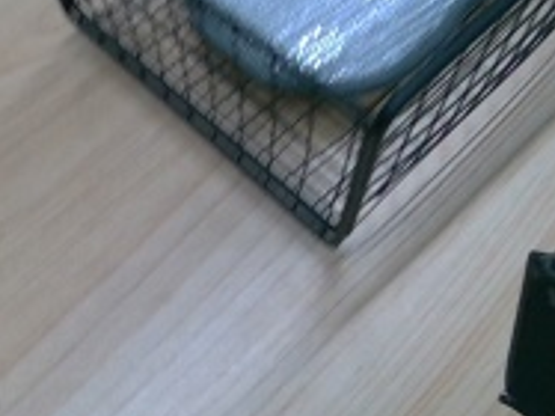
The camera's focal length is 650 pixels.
* **range to point [16, 361]:** 20.3 cm
* **estimated 3D distance, point [111, 307] to point [473, 313]:** 11.6 cm
* **depth to point [390, 384]:** 20.5 cm
* **farthest of point [4, 399] and point [212, 63]:** point [212, 63]
* **larger camera distance point [51, 43] or point [473, 313]:** point [51, 43]
* **point [111, 307] depth value:** 21.2 cm
